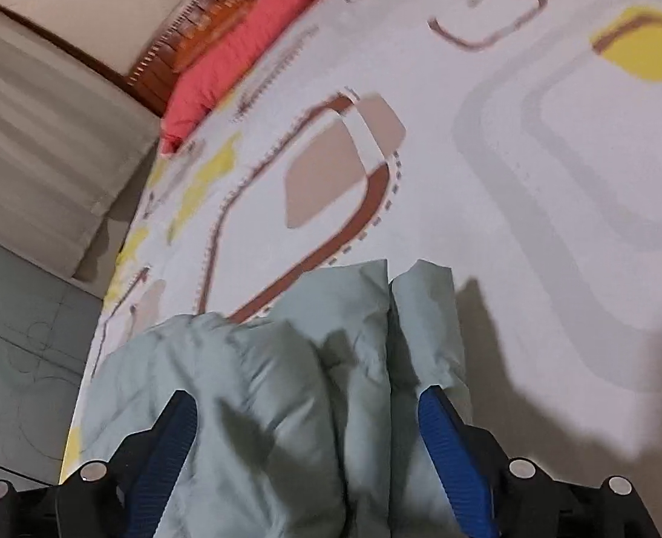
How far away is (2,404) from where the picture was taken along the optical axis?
132.7 centimetres

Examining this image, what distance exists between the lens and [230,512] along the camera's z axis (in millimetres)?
109

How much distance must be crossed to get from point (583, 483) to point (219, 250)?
0.391 meters

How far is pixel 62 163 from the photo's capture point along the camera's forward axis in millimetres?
1472

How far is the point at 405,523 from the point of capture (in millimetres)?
103

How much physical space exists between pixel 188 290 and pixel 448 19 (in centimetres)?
42.4

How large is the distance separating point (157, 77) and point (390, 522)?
180.5 cm

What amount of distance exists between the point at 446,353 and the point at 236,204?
36.0 centimetres

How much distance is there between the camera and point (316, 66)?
50.4cm

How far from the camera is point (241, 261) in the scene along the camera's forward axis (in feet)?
1.142

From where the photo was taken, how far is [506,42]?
0.232 metres

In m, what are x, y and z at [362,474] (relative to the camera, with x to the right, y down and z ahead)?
(0.011, 0.068, 0.110)

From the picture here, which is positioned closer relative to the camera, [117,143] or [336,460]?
[336,460]

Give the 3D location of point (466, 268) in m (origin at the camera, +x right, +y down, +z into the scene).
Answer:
(0.068, -0.001, 0.176)

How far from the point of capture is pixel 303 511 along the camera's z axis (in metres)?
0.100

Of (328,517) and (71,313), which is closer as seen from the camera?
(328,517)

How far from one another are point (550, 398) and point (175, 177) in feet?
3.192

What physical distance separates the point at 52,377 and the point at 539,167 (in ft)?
7.998

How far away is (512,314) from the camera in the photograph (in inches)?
5.81

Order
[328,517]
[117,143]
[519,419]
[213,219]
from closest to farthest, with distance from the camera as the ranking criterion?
[328,517] → [519,419] → [213,219] → [117,143]

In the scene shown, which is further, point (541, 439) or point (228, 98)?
point (228, 98)

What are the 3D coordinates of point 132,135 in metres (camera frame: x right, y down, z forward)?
(-0.954, -0.676, 1.554)

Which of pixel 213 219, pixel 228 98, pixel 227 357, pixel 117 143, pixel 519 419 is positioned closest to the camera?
pixel 519 419
